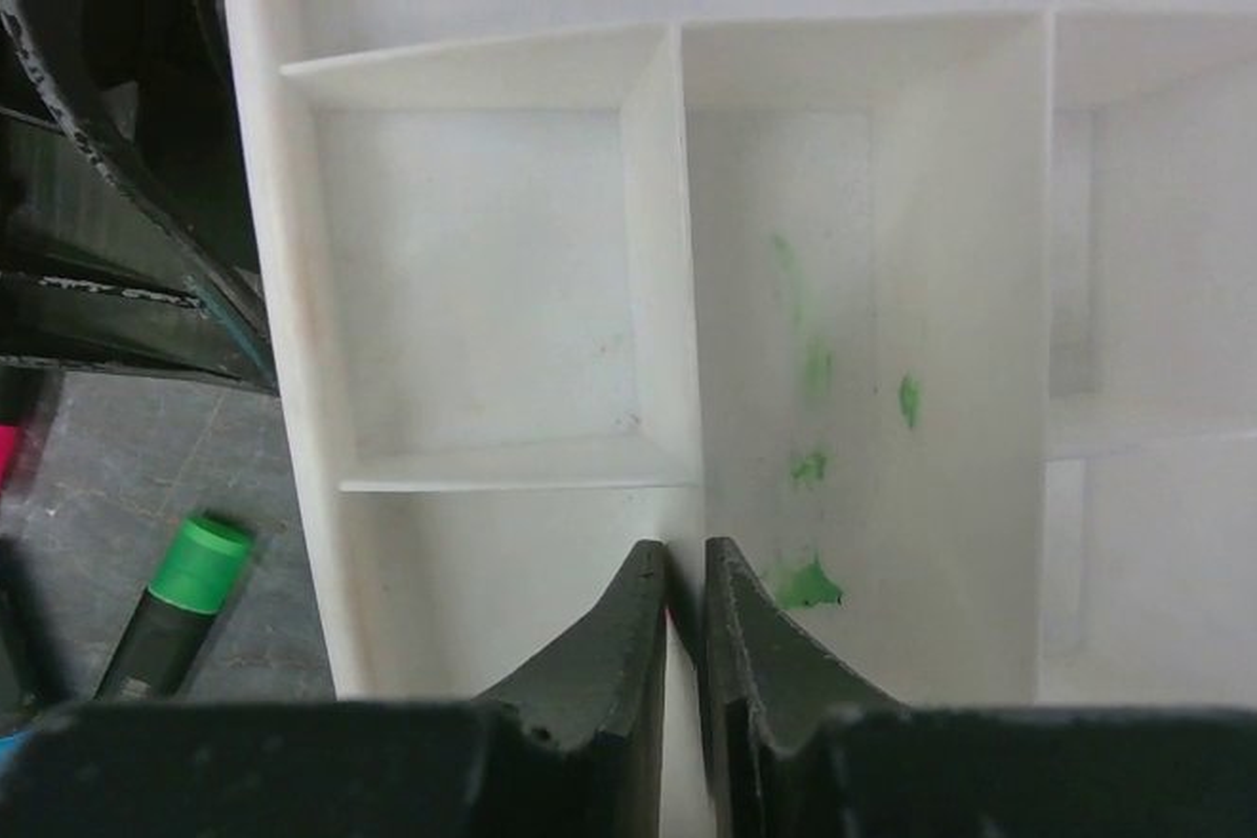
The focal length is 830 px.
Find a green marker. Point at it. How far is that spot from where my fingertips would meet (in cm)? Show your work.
Where the fingertips would meet: at (686, 553), depth ≈ 15.0 cm
Green marker: at (208, 553), depth ≈ 31.9 cm
Forward = object depth - fingertip depth = 31.9 - 15.0 = 16.9 cm
Right of the fingertips ≈ -18.8 cm
Down from the fingertips ≈ 2.0 cm
Total distance = √(forward² + right² + down²) = √(16.9² + (-18.8)² + 2.0²) = 25.4 cm
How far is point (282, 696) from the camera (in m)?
0.350
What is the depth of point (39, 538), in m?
0.318
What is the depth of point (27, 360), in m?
0.209
